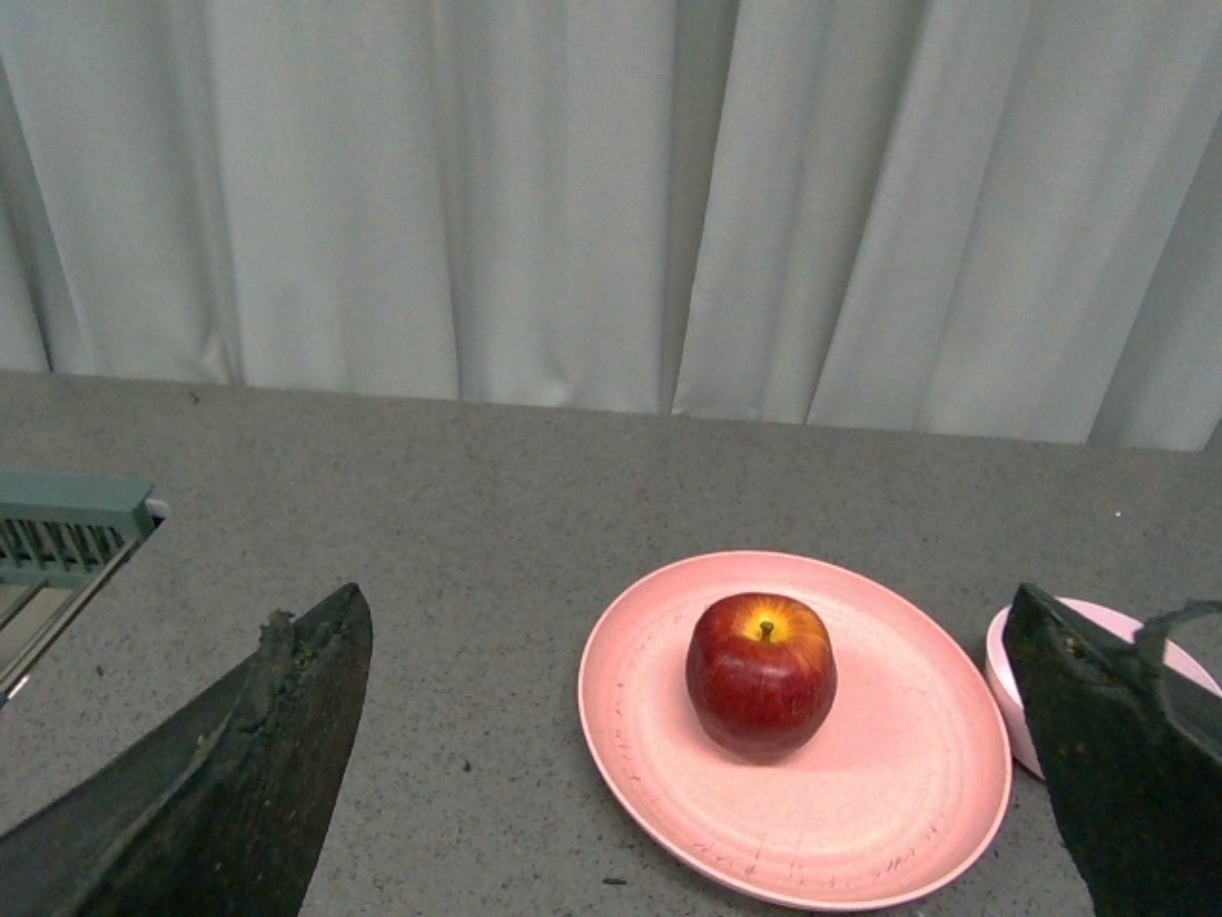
A gripper closing on the apple seen at (760, 667) needs an opening of about 3 in.
